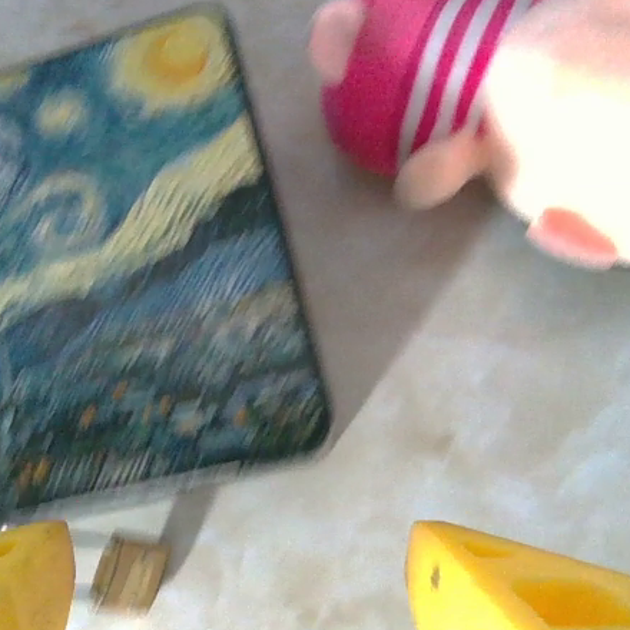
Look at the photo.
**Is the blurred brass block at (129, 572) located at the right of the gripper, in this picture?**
Nope

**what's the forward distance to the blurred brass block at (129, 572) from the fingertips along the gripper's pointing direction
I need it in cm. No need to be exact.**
About 9 cm, forward only.

